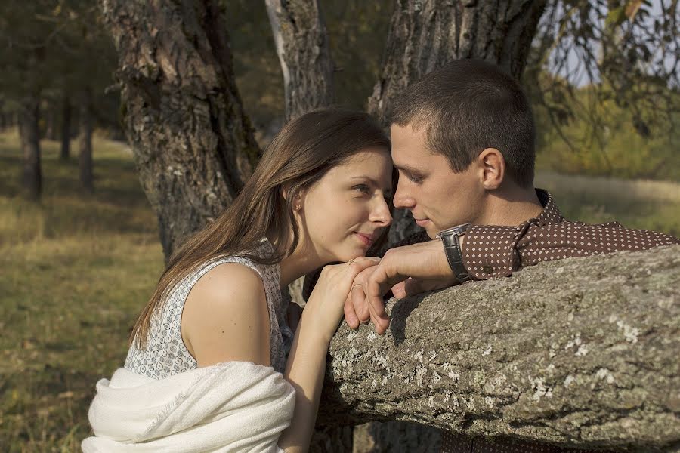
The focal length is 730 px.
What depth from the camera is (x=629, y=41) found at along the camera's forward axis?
5359 millimetres

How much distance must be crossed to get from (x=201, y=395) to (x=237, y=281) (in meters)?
0.33

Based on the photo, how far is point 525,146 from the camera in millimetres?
2230

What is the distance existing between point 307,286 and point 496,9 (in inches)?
52.2

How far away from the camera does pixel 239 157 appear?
10.9ft

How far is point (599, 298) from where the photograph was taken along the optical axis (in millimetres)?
1459

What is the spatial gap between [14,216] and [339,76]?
7.51 metres

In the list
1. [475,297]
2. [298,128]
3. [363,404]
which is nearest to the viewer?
[475,297]

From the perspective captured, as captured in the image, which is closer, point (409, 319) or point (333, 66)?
point (409, 319)

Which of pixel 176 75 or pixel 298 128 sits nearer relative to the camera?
pixel 298 128

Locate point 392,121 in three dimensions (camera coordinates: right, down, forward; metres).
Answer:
(0.17, -0.33, 2.34)

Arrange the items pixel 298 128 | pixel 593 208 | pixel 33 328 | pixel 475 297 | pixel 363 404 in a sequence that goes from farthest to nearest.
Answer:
1. pixel 593 208
2. pixel 33 328
3. pixel 298 128
4. pixel 363 404
5. pixel 475 297

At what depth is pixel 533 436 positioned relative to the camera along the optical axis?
1.65 meters

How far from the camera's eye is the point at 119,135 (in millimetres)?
49969

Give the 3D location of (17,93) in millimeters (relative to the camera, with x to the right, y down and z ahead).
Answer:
(-7093, -2935, 16141)

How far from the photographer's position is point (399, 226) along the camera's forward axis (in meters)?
3.09

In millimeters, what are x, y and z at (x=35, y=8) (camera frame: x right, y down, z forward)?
(-5608, -4020, 13523)

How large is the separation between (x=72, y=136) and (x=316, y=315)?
5234 centimetres

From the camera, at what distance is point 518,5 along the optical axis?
2.92 meters

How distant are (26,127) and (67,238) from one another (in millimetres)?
7054

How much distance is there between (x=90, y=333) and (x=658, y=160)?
21.5 metres

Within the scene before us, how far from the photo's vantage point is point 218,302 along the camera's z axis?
6.82 feet

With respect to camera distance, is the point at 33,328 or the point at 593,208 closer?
the point at 33,328
